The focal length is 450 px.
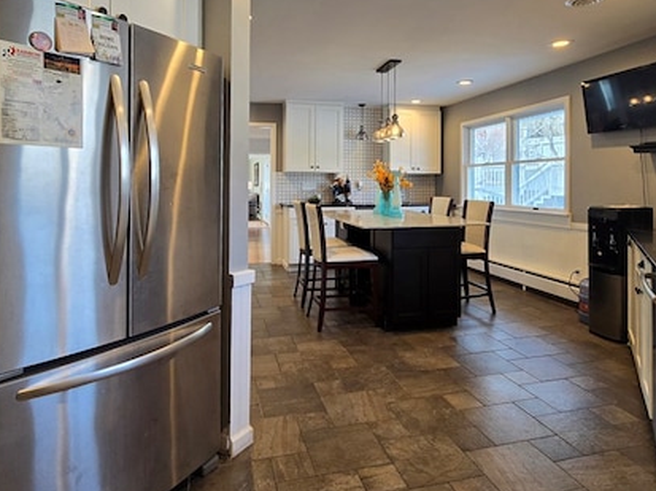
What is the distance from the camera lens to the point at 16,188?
1211 millimetres

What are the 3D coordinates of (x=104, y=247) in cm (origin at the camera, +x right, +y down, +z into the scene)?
(-71, 0, 141)

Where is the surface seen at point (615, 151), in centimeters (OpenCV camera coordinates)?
(262, -87, 404)

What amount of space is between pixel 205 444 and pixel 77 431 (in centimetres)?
60

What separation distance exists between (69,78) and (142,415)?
44.9 inches

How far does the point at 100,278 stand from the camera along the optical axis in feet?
4.66

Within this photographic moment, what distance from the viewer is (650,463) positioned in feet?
6.75

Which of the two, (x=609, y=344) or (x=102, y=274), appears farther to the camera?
(x=609, y=344)

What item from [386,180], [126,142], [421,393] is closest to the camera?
[126,142]

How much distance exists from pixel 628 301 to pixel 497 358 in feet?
3.53

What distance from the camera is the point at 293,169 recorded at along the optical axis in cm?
636

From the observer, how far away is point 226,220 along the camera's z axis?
198cm

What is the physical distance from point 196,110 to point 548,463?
2.11m

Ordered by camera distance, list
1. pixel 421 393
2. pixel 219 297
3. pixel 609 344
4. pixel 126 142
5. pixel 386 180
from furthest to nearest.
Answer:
1. pixel 386 180
2. pixel 609 344
3. pixel 421 393
4. pixel 219 297
5. pixel 126 142

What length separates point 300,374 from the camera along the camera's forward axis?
9.74 ft

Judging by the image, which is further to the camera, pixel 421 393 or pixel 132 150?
pixel 421 393

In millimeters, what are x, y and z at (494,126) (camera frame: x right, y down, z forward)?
(2220, -1612, 5856)

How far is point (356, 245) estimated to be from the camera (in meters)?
4.64

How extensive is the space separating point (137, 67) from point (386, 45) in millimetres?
2812

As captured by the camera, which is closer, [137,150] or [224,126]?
[137,150]

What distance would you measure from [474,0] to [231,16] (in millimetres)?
1764

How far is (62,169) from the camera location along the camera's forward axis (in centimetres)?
129

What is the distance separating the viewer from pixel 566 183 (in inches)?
184
